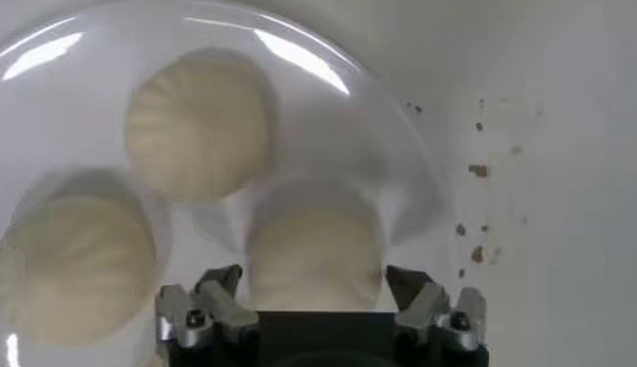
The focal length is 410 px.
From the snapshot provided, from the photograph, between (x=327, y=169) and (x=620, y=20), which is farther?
(x=620, y=20)

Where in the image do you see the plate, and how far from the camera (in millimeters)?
(59,43), 213 millimeters

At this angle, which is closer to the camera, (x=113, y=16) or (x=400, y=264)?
(x=113, y=16)

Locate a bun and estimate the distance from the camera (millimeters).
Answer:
(313,248), 239 millimeters

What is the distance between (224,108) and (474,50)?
0.180m

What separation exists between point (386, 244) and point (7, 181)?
0.223 m

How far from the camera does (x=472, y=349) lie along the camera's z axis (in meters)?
0.149

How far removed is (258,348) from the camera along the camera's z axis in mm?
145

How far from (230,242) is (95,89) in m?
0.117

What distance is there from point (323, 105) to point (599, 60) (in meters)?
0.209

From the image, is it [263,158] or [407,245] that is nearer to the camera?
[263,158]

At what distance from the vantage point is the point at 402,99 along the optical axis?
27.0cm

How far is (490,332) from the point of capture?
10.80 inches

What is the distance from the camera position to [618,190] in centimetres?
29.9

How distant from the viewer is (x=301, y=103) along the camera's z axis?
24.5cm

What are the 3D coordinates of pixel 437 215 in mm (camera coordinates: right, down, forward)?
(73, 20, 256)

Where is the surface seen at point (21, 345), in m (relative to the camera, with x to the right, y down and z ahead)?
(-0.168, 0.092, 0.219)

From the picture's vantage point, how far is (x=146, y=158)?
19.8 cm

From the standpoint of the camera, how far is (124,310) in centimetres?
20.2
